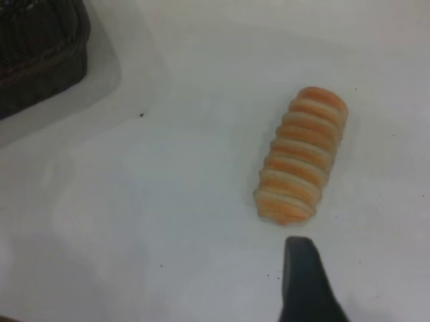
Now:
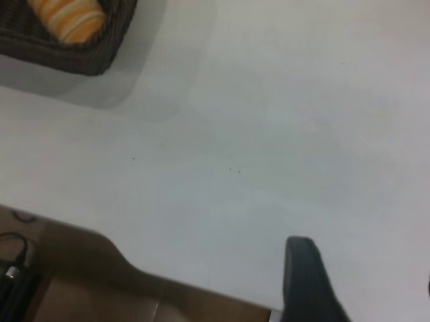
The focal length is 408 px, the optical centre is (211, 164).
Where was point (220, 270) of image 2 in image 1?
out of view
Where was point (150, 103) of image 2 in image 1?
[175, 199]
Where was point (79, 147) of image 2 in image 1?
[104, 256]
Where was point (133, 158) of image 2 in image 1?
[160, 266]
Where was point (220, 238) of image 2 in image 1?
out of view
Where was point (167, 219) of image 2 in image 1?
out of view
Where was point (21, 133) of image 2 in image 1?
[45, 242]
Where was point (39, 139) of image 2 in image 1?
[63, 248]
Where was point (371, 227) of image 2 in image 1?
out of view
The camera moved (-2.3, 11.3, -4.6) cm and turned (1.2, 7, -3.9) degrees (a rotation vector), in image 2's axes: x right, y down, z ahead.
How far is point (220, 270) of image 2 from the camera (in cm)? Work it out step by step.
Same point in image 1: out of view, so can't triangulate
Estimated depth ≈ 40.6 cm
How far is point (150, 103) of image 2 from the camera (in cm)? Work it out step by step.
Same point in image 1: (175, 199)
Lens distortion: small
Without the rotation = (175, 199) rotated by (-1.2, -7, 3.9) degrees = (121, 204)
Disparity in y = 204 - 103 = 101 px
Pixels from centre = 204 - 164 = 40 px
Depth = (focal length × move down - pixels from centre × move ahead) / disparity = (408 × 11.3 - 40 × (-4.6)) / 101 = (4610.4 - (-184)) / 101 = 4794.4 / 101 = 47.5 cm
